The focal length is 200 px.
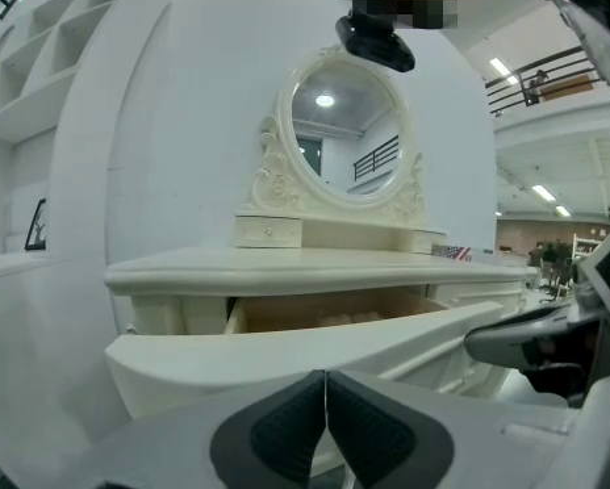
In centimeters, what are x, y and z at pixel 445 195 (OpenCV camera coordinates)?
(62.9, -24.5, 77.8)

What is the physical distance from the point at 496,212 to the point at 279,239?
1.312 m

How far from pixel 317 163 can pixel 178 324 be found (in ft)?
2.080

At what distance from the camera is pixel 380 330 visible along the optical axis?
0.436 ft

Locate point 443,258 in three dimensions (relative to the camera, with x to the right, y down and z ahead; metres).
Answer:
(0.398, 0.030, 0.491)

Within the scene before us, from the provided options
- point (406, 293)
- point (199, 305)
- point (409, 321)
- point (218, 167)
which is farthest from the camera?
point (218, 167)

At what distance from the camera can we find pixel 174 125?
0.543m

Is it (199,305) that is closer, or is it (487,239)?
(199,305)

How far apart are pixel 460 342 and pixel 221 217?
638 millimetres

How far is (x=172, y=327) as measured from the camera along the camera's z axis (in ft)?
0.695

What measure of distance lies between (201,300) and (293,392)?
0.637 ft

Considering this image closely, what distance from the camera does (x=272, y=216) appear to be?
1.646ft

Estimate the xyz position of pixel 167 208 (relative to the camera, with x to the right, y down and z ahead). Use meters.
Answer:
(-0.421, -0.121, 0.556)

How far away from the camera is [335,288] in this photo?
222mm

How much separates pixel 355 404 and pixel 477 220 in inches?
48.31

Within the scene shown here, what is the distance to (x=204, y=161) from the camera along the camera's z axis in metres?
0.577

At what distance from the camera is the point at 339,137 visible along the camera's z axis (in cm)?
70.0

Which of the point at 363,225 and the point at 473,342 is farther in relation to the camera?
the point at 363,225

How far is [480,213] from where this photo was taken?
2.835 ft

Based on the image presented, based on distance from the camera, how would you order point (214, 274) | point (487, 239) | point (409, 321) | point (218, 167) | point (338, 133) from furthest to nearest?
point (487, 239)
point (338, 133)
point (218, 167)
point (214, 274)
point (409, 321)

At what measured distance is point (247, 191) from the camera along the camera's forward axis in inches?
24.19

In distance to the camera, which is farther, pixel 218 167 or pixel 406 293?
pixel 218 167

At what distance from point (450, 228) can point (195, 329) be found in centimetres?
101.8
